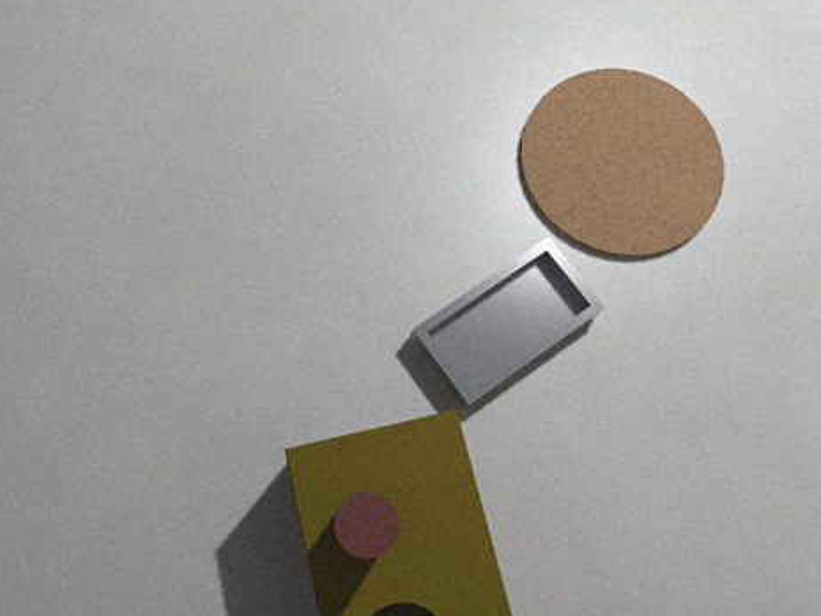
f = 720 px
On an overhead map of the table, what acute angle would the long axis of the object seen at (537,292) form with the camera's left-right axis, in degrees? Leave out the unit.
36
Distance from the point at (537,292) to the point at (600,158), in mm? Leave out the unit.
79
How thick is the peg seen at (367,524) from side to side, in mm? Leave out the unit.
22
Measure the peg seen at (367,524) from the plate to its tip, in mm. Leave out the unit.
27
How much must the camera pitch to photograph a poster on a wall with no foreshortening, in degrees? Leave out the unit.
72
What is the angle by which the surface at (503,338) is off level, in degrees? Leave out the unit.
0
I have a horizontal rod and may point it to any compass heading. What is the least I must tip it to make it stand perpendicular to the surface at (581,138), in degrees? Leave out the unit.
90
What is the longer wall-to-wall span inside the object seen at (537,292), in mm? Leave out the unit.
69
